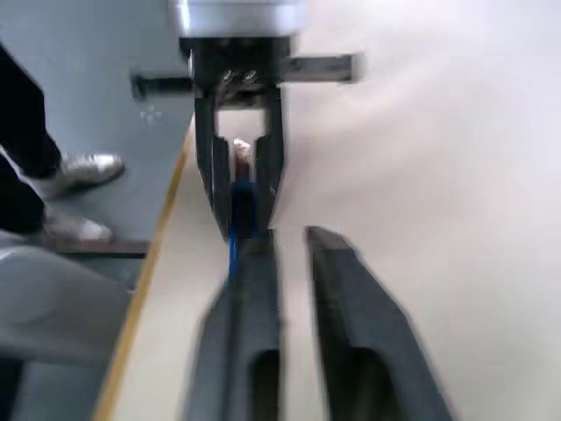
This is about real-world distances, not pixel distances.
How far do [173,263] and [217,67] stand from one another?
0.290ft

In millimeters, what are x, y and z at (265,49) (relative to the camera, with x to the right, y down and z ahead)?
(-4, -63, 136)

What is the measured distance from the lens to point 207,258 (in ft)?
0.525

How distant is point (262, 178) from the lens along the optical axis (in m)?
0.158

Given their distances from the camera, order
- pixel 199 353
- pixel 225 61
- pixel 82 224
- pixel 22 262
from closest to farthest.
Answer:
pixel 199 353, pixel 225 61, pixel 22 262, pixel 82 224

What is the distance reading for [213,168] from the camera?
0.145 m

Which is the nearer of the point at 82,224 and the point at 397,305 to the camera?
the point at 397,305

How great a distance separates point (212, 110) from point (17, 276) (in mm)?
234

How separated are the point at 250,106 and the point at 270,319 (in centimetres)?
12.4

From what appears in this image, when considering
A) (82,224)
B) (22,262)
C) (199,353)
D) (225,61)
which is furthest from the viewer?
(82,224)

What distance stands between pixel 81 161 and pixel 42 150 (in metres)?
0.106

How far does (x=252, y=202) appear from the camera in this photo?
0.163 metres

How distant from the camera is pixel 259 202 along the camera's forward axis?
0.160 metres

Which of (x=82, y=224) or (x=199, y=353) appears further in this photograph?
(x=82, y=224)

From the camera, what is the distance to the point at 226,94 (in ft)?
0.495

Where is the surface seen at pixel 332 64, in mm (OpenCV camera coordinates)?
(26, -66, 156)

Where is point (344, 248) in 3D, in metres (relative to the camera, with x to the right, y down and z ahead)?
(0.016, 0.009, 0.078)

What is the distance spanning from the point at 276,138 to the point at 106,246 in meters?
0.860

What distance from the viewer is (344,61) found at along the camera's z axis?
0.157m

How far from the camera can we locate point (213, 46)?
133 mm

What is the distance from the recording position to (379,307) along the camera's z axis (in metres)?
0.065

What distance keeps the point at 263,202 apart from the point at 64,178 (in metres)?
0.974

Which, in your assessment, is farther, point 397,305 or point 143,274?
point 143,274
